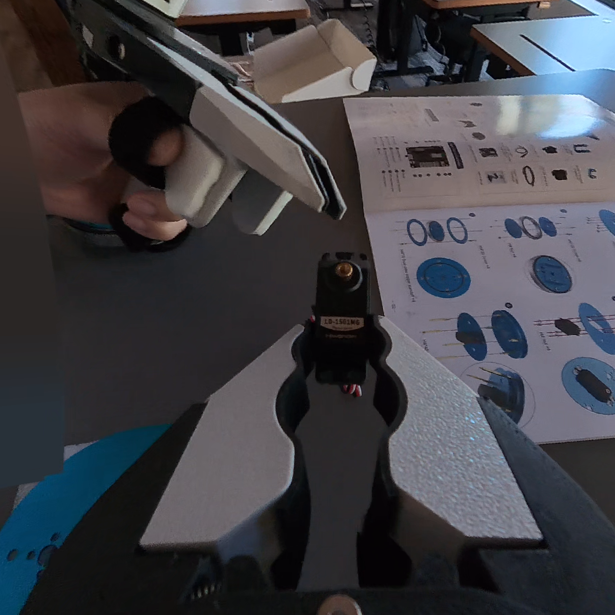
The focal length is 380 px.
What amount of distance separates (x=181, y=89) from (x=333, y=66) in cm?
136.2

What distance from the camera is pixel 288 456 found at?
3.01 inches

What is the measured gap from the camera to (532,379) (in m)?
0.217

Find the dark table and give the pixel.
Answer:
[187, 320]

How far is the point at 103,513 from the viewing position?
68mm

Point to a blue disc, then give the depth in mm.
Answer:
(40, 516), 173 mm

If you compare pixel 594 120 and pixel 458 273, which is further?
pixel 594 120

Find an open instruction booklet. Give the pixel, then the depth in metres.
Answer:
[579,296], 0.257 metres

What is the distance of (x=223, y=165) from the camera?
18.1 cm

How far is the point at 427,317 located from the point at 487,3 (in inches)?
102.11

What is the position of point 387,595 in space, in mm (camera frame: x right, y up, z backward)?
(11, -41, -47)

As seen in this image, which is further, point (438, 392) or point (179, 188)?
point (179, 188)

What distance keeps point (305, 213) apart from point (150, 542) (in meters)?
0.294

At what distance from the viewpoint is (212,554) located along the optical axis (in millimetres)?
59

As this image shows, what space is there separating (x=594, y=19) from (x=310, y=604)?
273.0cm

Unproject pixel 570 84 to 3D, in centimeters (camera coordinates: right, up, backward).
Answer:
(32.6, 26.7, -47.4)

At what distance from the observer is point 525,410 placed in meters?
0.204

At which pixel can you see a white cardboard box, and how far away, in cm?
(309, 61), 140.1 cm

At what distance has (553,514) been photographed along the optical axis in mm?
59

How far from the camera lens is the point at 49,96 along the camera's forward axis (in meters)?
0.213

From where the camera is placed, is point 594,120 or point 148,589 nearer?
point 148,589

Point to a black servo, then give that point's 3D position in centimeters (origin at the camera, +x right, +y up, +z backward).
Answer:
(341,325), at (1.3, -0.8, -13.3)
